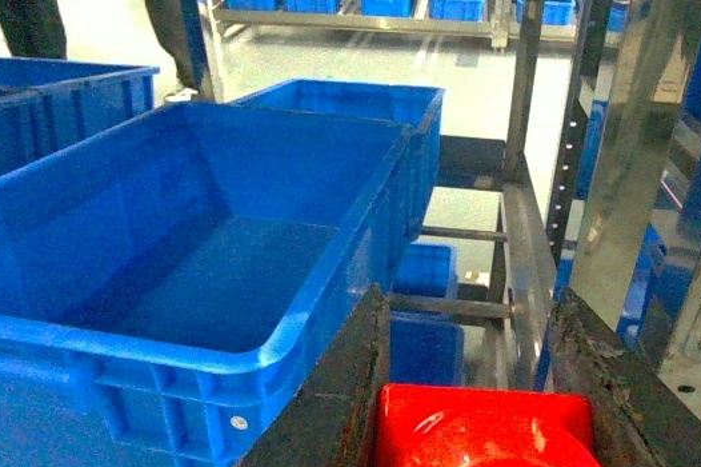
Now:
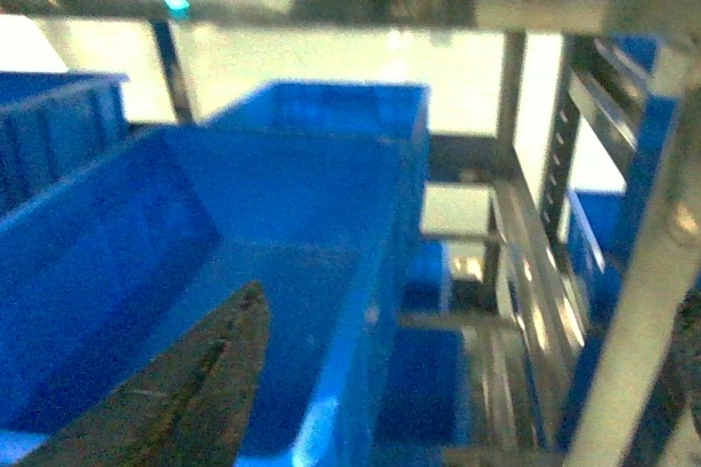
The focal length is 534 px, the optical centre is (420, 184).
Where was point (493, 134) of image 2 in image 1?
[503, 139]
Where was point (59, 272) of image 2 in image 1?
[77, 219]
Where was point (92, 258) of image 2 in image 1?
[108, 211]
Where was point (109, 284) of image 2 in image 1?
[123, 241]
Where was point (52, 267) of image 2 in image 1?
[71, 213]
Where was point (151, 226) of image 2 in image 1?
[165, 192]
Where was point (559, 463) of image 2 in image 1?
hidden
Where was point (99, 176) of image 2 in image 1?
[120, 137]
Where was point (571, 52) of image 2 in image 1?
[578, 56]
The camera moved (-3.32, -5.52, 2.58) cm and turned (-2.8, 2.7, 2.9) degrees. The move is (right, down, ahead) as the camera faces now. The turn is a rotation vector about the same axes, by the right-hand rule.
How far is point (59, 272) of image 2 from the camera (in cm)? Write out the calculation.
Same point in image 1: (77, 219)
Lens distortion: small
Without the rotation = (77, 219) rotated by (2.8, -2.7, -2.9) degrees = (43, 212)
Disparity in y = 212 - 272 = -60 px
Pixels from centre = 212 - 184 = 28 px
Depth = (focal length * move down - pixels from centre * move ahead) / disparity = (534 * (-5.52) - 28 * 2.58) / (-60) = (-2947.68 - 72.24) / (-60) = -3019.92 / (-60) = 50.3 cm
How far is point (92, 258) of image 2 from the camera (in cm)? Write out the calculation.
Same point in image 1: (108, 211)
Lens distortion: small
Without the rotation = (108, 211) rotated by (2.8, -2.7, -2.9) degrees = (75, 202)
Disparity in y = 202 - 258 = -56 px
Pixels from centre = 202 - 184 = 18 px
Depth = (focal length * move down - pixels from centre * move ahead) / disparity = (534 * (-5.52) - 18 * 2.58) / (-56) = (-2947.68 - 46.44) / (-56) = -2994.12 / (-56) = 53.5 cm
